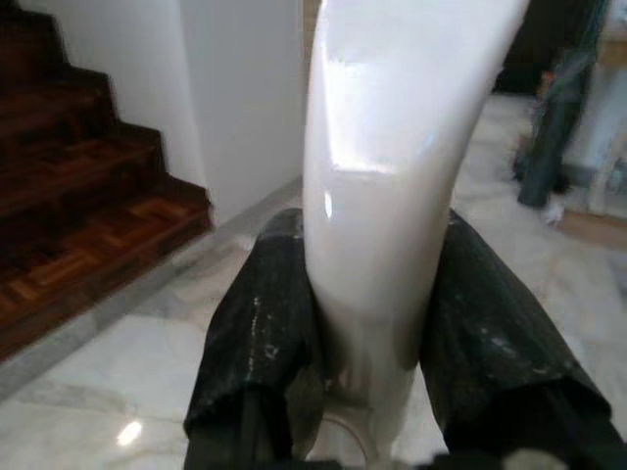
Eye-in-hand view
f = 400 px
How far from the camera would you say the dustpan handle located at [382, 196] is?
A) 3.1 cm
B) 5.4 cm
B

Which of the point at [321, 323] and the point at [24, 326] is at the front, depth-wise?
A) the point at [321, 323]
B) the point at [24, 326]
A

What's the camera's distance to the point at [321, 63]?
A) 6.3 cm
B) 3.8 cm
A

